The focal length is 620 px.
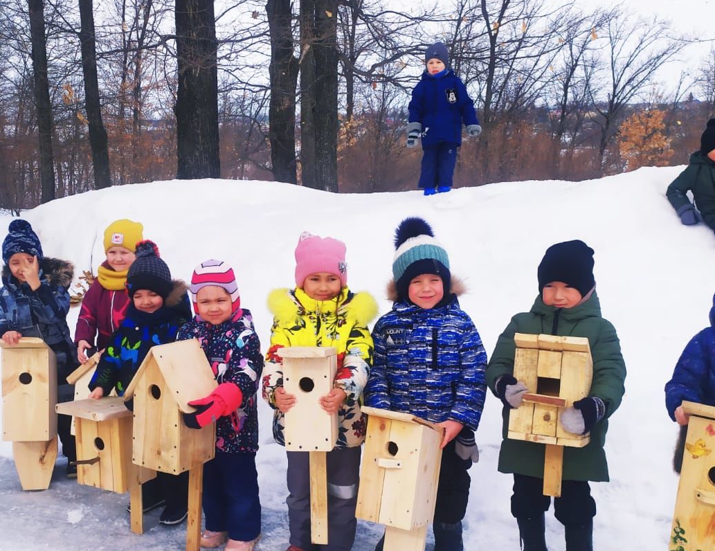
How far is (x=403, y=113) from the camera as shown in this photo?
23.1 m

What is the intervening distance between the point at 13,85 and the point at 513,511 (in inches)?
846

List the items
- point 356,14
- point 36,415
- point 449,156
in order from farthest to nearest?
1. point 356,14
2. point 449,156
3. point 36,415

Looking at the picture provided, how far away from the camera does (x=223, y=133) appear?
1025 inches

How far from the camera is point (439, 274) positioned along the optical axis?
2851 millimetres

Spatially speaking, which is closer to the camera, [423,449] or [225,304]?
[423,449]

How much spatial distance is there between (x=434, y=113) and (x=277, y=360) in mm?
4622

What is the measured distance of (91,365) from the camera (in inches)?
145

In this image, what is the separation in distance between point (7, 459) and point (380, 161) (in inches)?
681

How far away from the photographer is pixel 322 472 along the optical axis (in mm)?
2836

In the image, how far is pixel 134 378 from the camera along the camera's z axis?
118 inches

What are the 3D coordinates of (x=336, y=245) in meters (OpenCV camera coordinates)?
(-0.10, -0.15, 2.99)

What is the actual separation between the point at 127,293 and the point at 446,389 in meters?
2.19

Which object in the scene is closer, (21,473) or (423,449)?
(423,449)

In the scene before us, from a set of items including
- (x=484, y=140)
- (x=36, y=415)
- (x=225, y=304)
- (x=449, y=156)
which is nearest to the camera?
(x=225, y=304)

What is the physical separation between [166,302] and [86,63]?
9.41m

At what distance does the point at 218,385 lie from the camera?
3002mm

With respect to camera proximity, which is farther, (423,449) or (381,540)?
(381,540)

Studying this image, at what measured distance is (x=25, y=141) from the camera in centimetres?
1811

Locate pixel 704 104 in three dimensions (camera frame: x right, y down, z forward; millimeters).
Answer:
(16982, -8366, 30222)

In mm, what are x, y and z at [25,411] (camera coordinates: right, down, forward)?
(-2039, 835, 3785)

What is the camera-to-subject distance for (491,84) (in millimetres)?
20471

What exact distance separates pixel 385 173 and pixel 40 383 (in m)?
17.4
